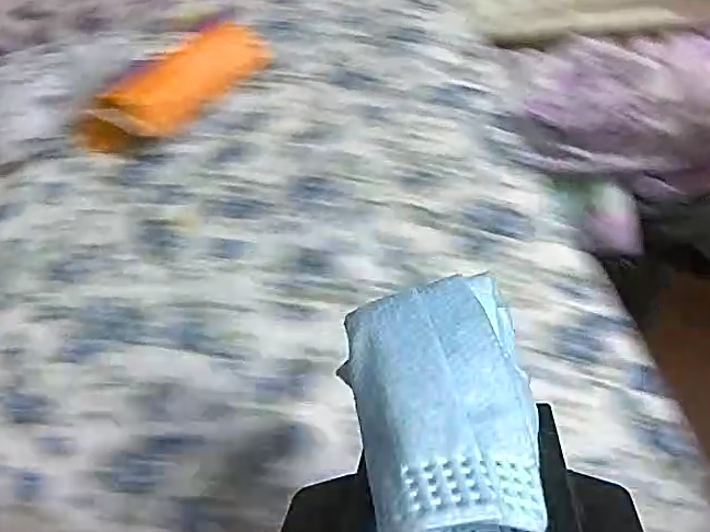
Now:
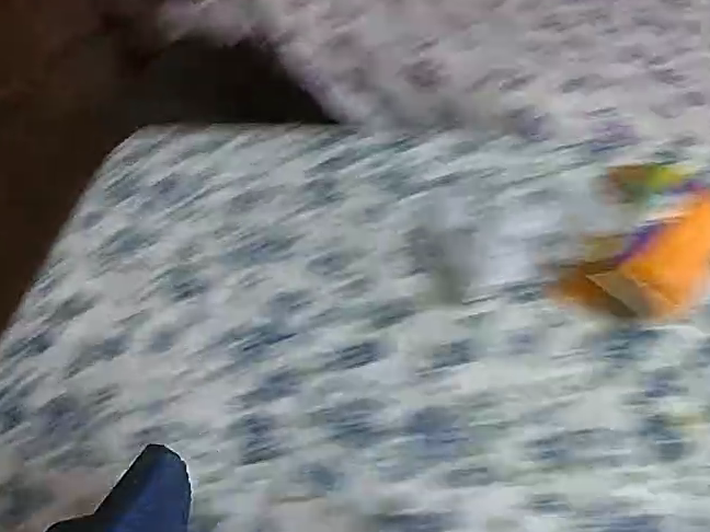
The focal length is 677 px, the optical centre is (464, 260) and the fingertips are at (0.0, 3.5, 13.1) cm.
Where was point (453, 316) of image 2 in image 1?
[4, 184]
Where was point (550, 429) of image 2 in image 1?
[65, 253]
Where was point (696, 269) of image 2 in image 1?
[202, 92]
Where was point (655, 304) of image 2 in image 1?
[146, 123]
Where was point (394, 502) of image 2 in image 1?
out of view
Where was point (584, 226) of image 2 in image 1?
[96, 80]
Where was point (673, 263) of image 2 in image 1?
[159, 89]
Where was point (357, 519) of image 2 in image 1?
out of view
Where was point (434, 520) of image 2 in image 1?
out of view
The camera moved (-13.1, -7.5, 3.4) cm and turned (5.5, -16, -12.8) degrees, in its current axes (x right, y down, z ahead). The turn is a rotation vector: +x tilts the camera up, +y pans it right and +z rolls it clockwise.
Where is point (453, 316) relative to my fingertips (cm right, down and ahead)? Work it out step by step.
In image 1: (4, 184)
Lens distortion: too large to triangulate
Estimated depth ≈ 30.8 cm
Right of the camera = (x − centre x) × depth ÷ focal length = (453 − 464) × 30.8 ÷ 677 = -0.5 cm
Down from the camera = (y − centre y) × depth ÷ focal length = (316 − 260) × 30.8 ÷ 677 = 2.5 cm
From the fingertips = (right, down, depth) − fingertips = (-0.5, 2.5, 30.8) − (0.0, 3.5, 13.1) = (-0.5, -1.0, 17.7) cm
Between the fingers? no
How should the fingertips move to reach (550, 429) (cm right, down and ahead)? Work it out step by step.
In image 1: (65, 253)
Lens distortion: too large to triangulate
Estimated depth ≈ 26.5 cm
Right of the camera ≈ 3.5 cm
Down from the camera ≈ 6.8 cm
From the fingertips = (right, down, depth) − fingertips = (3.5, 6.8, 26.5) − (0.0, 3.5, 13.1) = (3.5, 3.3, 13.4) cm
Between the fingers? no
